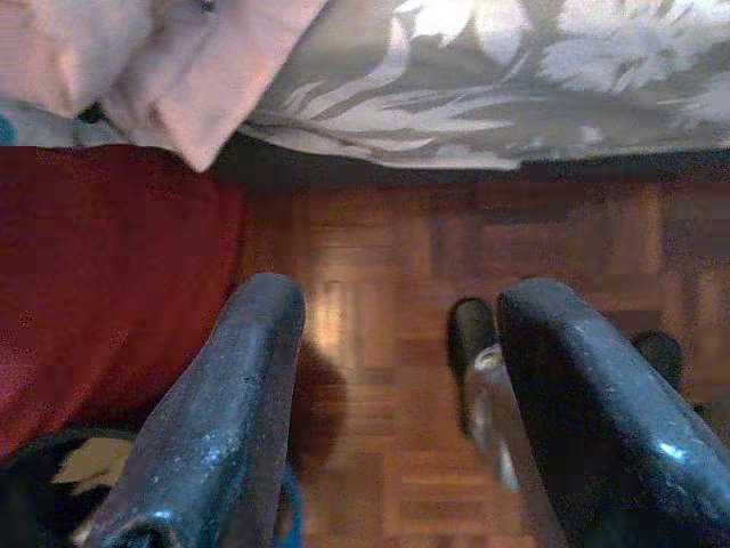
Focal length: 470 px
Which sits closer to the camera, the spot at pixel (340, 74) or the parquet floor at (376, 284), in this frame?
Should be the spot at pixel (340, 74).
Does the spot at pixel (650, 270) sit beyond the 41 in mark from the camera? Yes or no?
no
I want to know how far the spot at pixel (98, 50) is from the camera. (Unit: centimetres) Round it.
The depth is 21 cm.
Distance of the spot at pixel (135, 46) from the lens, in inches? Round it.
About 9 in from the camera.
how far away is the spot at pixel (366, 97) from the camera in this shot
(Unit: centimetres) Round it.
It's 34 cm away.
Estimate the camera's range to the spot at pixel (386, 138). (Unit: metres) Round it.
About 0.40 m.
